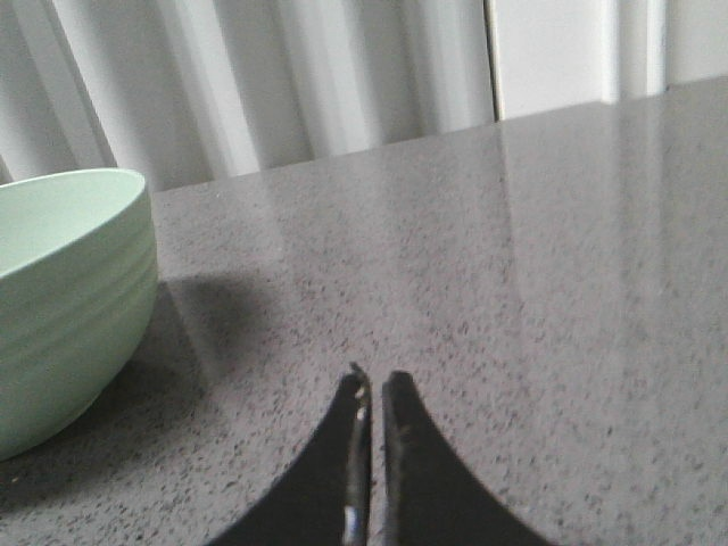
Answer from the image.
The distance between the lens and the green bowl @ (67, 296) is 0.21 m.
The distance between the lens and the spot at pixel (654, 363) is 0.23 m.
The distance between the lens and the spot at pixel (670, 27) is 0.59 m.
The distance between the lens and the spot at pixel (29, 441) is 0.24 m.
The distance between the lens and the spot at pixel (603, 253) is 0.32 m.
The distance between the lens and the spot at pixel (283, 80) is 0.64 m.
